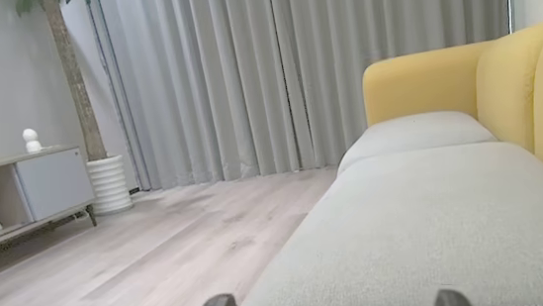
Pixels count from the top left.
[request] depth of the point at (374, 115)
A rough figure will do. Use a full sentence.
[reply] From the lens, the point at (374, 115) is about 286 cm away.
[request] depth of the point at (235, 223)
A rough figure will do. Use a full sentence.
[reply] From the lens, the point at (235, 223) is about 252 cm away.
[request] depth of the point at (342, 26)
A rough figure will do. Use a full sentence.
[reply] From the lens, the point at (342, 26) is about 363 cm away.
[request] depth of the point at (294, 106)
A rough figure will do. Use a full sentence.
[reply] From the lens, the point at (294, 106) is about 378 cm away.
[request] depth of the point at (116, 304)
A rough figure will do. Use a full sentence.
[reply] From the lens, the point at (116, 304) is about 166 cm away.
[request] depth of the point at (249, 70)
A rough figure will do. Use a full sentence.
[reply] From the lens, the point at (249, 70) is about 384 cm away.
